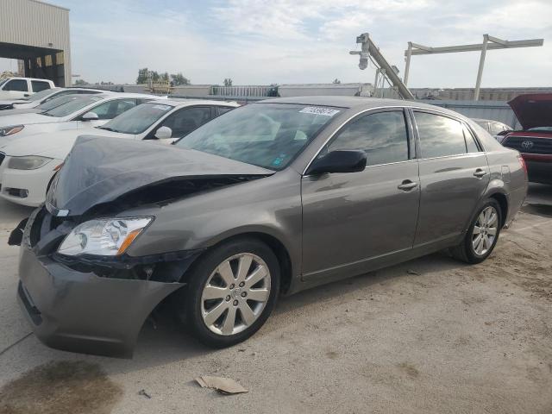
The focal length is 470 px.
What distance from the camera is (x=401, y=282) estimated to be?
4.31m

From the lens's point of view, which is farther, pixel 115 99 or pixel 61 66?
pixel 61 66

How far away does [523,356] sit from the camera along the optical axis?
3.14 meters

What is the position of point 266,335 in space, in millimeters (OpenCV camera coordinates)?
(-68, 877, 3201)

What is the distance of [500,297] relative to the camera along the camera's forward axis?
13.4 ft

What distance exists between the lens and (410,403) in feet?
8.46

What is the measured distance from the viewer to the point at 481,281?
4.44 m

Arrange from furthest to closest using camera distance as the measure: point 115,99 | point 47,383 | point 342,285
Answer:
1. point 115,99
2. point 342,285
3. point 47,383

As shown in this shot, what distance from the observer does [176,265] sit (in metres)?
2.63

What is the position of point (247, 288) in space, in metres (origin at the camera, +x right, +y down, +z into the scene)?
(-0.18, 0.52, 2.96)

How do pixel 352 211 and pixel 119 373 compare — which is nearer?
pixel 119 373

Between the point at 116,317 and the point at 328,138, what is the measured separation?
6.14 feet

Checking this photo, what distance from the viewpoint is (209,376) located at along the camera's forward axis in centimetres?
269

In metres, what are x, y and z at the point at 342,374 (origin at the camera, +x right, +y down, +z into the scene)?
(0.40, 1.01, 2.80)

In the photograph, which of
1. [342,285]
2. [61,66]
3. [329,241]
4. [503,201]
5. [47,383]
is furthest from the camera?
[61,66]

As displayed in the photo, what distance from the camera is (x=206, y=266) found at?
2707mm

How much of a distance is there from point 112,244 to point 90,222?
0.19m

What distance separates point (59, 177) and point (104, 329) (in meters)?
1.30

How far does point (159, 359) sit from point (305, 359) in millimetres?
898

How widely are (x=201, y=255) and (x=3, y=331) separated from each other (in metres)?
1.47

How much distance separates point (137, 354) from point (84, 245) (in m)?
0.81

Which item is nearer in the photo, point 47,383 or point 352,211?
point 47,383

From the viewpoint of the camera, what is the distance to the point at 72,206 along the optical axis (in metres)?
2.65
